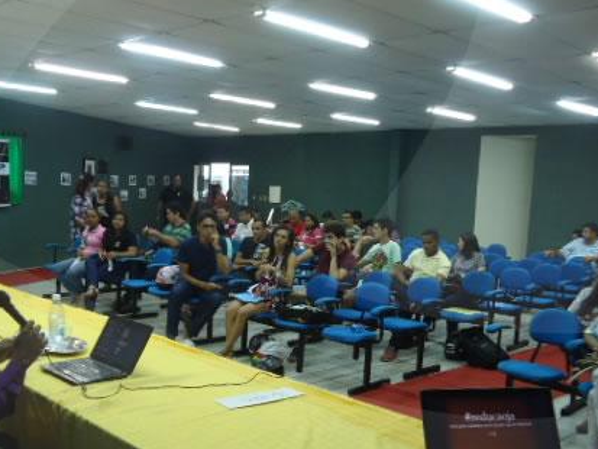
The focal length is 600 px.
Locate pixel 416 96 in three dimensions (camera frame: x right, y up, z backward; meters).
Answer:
(1.66, 1.83, -8.75)

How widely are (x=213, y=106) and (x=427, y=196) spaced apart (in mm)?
5194

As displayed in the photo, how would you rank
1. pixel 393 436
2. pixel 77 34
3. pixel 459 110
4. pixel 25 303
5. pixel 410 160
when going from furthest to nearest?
1. pixel 410 160
2. pixel 459 110
3. pixel 77 34
4. pixel 25 303
5. pixel 393 436

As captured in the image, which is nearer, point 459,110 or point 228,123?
point 459,110

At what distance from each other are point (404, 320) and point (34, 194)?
8.29 metres

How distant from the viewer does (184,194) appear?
13955mm

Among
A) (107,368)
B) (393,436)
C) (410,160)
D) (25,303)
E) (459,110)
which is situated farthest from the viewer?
(410,160)

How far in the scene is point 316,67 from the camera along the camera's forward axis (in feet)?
22.7

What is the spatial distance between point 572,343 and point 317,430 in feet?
9.71

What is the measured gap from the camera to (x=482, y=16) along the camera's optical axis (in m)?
4.84

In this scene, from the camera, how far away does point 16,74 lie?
26.5 ft

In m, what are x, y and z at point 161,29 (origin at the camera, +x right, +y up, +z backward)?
(-1.27, 1.79, -5.48)

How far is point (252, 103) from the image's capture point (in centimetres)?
1001

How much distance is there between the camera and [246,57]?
6506 mm

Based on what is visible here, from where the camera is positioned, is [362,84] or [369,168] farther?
[369,168]

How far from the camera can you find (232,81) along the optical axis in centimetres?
800

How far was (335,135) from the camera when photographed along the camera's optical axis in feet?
46.8

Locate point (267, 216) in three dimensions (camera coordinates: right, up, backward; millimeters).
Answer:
(-822, 199, -15208)

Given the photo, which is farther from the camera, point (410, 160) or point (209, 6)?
point (410, 160)

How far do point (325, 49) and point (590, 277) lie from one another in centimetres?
482

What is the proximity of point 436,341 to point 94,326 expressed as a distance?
4.44 metres

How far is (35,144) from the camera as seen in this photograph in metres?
11.0

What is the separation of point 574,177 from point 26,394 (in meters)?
11.1
